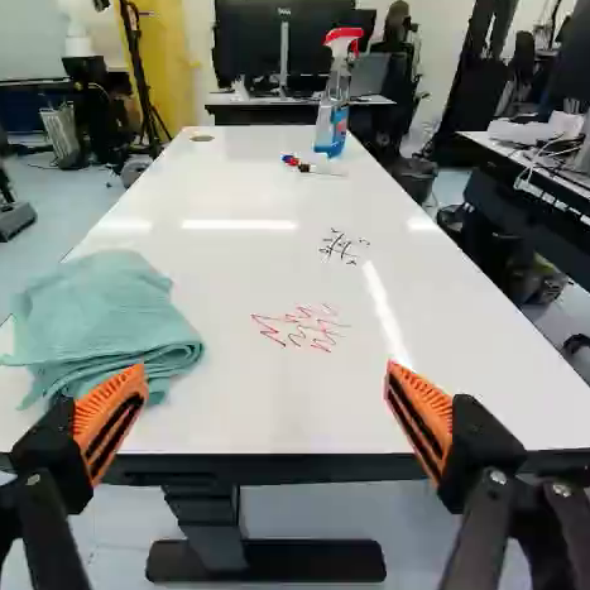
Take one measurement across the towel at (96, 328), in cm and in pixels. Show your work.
Actual size ≈ 16.5 cm
Opposite edges: (13, 331), (192, 326)
Size in pixels = √((192 - 13)² + (331 - 326)²) = 179 px
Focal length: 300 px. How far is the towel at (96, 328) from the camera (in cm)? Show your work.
Distance from the camera = focal length · actual size / size in pixels = 300 · 16.5 / 179 = 27.7 cm
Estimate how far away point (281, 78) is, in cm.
184.3
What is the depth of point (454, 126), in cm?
290.8
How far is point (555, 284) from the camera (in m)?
1.45
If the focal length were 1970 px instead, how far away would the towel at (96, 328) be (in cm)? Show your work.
Distance from the camera = focal length · actual size / size in pixels = 1970 · 16.5 / 179 = 181.6 cm
